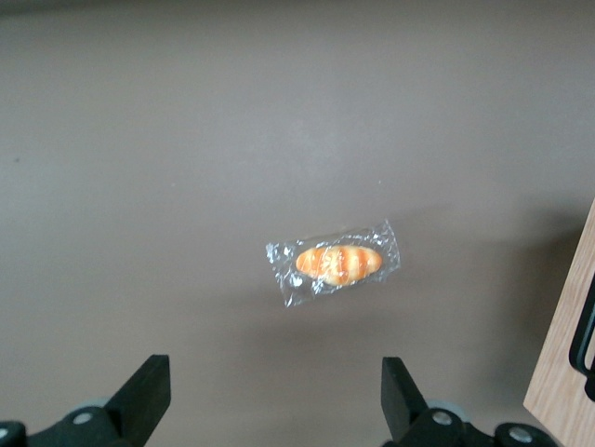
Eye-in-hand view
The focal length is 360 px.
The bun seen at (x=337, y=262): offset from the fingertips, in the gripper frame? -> 2.8in right, 2.6in down, 15.4in forward
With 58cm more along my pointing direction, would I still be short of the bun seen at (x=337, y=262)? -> No
